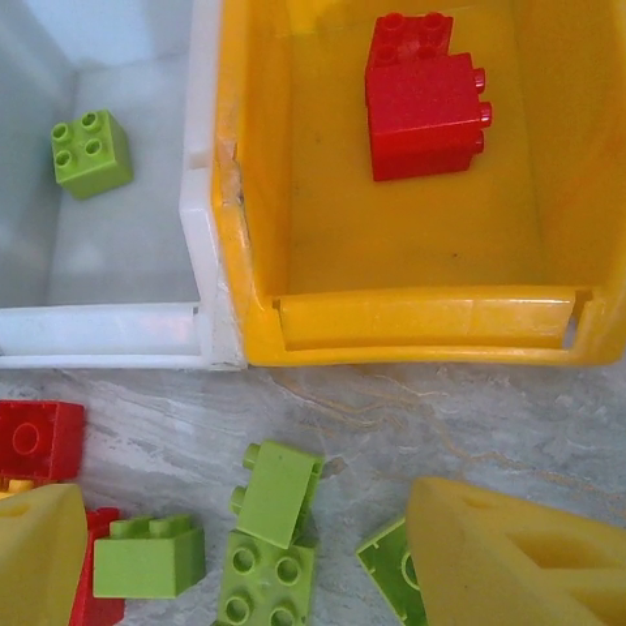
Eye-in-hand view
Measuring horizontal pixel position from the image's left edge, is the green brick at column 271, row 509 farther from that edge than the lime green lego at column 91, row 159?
Yes
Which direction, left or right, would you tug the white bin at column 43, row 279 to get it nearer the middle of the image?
Right
